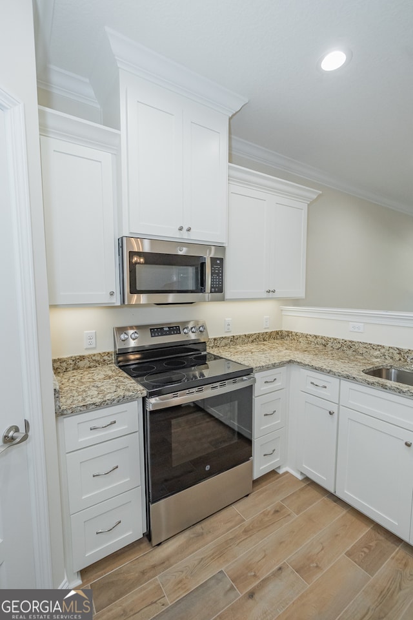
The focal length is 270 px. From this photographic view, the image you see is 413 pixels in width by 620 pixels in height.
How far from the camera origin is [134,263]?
161 centimetres

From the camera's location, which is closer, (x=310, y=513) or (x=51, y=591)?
(x=51, y=591)

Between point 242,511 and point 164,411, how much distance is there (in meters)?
0.99

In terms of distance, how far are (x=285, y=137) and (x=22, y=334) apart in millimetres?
2422

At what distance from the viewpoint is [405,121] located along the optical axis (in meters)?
2.05

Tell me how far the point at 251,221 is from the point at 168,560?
226 cm

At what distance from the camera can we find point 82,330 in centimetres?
182

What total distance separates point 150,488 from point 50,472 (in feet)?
1.79

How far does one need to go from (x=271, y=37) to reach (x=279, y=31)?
0.04 metres

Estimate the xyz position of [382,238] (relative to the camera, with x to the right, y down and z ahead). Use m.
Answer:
(2.57, -1.04, 4.00)

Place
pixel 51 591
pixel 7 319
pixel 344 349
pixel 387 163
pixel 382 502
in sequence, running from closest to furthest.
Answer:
pixel 7 319 → pixel 51 591 → pixel 382 502 → pixel 344 349 → pixel 387 163

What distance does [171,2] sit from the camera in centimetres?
120

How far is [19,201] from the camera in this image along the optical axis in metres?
1.04

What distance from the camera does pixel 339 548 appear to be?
5.15 feet

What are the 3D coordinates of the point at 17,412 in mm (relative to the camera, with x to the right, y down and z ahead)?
(-745, 404, 1082)

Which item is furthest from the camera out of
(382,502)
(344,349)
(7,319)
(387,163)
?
(387,163)

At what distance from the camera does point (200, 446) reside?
1657mm

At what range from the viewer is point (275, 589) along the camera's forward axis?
4.46 ft

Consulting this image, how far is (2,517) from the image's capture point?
1.06m

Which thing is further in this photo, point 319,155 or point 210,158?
point 319,155

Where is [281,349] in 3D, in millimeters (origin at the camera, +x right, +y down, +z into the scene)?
(661, 352, 2432)

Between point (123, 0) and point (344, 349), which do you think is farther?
point (344, 349)

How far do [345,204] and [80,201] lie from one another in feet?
10.5
